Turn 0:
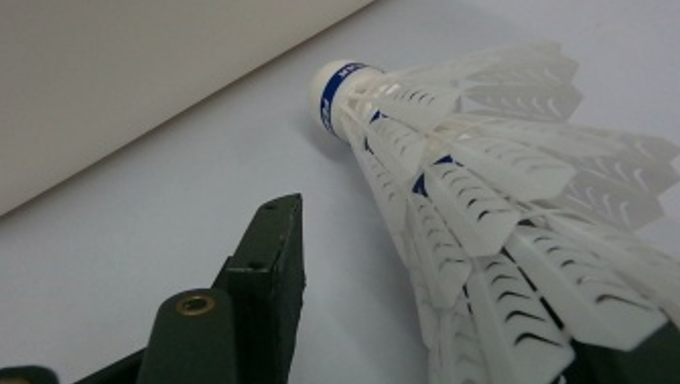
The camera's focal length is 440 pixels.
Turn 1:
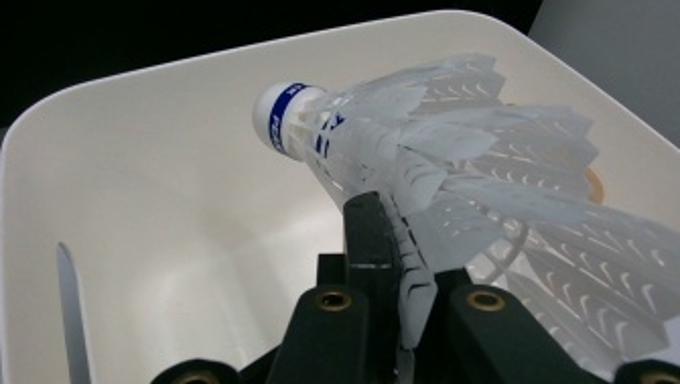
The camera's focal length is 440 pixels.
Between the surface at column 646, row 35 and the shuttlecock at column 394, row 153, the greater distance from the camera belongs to the surface at column 646, row 35.
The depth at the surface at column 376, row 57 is 10.4 inches.
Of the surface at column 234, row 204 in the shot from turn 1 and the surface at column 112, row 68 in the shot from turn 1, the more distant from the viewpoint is the surface at column 112, row 68 in the shot from turn 1.
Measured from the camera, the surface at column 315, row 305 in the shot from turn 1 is 2.7 inches away.
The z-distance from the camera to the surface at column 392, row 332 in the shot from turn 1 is 3.1 inches.
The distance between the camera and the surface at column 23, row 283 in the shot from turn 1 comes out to 5.7 inches.
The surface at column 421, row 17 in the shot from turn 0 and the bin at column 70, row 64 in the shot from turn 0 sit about 5.9 inches from each other.
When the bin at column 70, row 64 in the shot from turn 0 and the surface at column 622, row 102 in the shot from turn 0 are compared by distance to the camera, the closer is the bin at column 70, row 64 in the shot from turn 0.
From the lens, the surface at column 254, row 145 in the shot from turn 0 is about 6.4 inches away.
